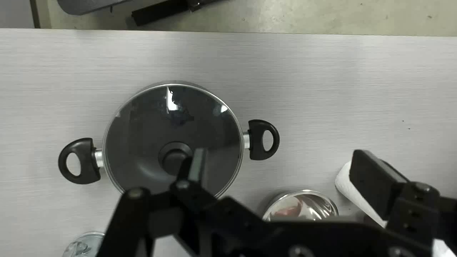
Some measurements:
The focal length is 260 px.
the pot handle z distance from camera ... 48 cm
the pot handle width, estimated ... 6 cm
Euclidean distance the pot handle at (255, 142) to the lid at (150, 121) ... 19 cm
